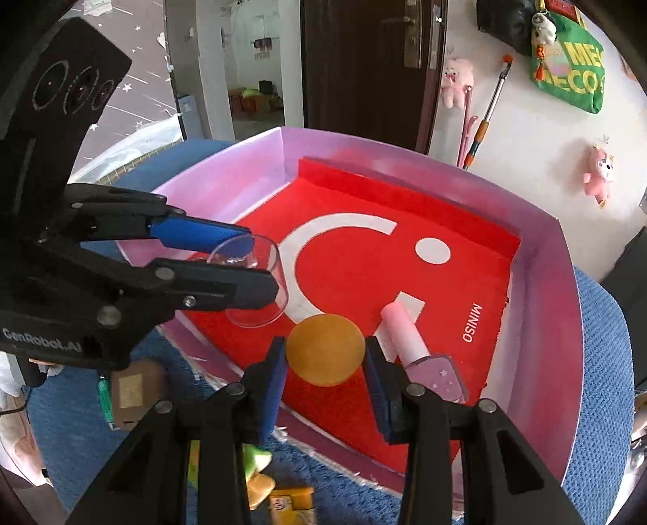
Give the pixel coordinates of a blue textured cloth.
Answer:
(603, 363)

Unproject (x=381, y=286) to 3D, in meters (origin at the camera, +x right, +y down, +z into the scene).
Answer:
(0.044, 0.004, 0.185)

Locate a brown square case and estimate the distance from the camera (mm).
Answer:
[131,387], 113 mm

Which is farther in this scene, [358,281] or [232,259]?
[358,281]

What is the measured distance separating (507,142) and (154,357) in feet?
4.026

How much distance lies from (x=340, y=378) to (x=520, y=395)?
124mm

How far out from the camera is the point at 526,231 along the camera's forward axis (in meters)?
0.167

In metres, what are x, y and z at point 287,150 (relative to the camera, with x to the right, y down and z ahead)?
(-0.045, -0.159, 0.271)

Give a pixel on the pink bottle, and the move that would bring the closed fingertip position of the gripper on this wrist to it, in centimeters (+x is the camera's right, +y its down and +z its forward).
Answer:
(417, 351), offset (5.2, 0.4, 0.2)

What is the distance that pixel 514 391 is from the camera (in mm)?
120

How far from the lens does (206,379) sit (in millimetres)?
101

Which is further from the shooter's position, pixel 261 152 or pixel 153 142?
pixel 153 142

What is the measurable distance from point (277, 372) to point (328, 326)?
37 mm

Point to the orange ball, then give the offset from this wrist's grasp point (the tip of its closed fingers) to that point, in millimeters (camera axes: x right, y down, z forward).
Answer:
[326,349], offset (0, -4, -17)

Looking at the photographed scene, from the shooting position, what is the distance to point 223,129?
189.8 centimetres

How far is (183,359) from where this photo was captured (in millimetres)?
148

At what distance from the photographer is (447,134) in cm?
85.1

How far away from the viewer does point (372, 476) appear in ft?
0.255

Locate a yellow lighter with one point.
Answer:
(291, 506)

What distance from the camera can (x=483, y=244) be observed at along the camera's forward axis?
20.0cm

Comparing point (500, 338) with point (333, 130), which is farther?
point (333, 130)

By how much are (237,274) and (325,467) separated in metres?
0.112
